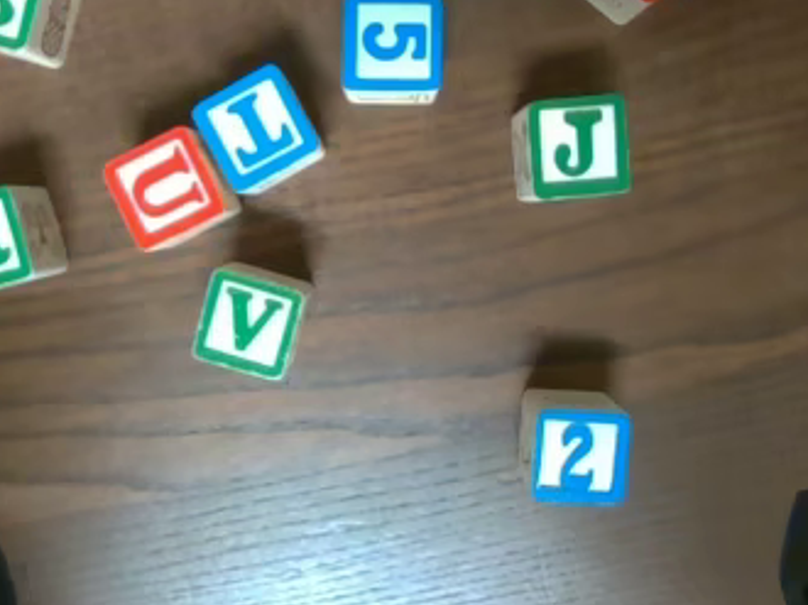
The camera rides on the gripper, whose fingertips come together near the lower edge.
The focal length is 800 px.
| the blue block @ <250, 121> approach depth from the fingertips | 6.7 inches |
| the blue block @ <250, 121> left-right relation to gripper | left |
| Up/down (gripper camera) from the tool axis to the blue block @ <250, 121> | up |
